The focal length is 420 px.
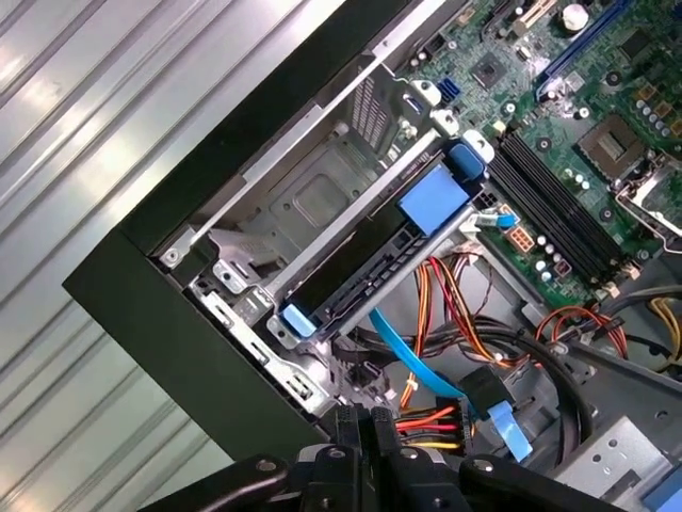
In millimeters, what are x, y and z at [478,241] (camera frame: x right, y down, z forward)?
(112, -16, 342)

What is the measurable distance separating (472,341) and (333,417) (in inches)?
5.44

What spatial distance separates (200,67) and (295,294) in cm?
24.8

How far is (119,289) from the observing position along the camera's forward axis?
177mm

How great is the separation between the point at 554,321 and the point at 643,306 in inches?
3.07

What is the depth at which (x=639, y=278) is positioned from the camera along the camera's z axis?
1.125 feet

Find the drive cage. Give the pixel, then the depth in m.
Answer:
[320, 208], 0.345 m

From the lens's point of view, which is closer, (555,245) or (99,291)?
(99,291)

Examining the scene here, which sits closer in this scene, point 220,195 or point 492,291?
point 220,195

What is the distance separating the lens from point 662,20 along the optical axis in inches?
12.83

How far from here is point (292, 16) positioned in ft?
1.13

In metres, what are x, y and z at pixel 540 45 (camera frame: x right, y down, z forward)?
(0.156, -0.168, 0.325)

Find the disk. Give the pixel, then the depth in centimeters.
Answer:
(368, 267), 19.7 centimeters

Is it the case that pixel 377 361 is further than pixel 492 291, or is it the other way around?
pixel 492 291

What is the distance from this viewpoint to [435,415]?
0.580 feet

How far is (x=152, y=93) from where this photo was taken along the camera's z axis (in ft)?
1.14

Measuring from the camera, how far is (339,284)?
0.20 m

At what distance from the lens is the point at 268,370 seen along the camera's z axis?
0.604ft

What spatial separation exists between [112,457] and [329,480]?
1.127 ft
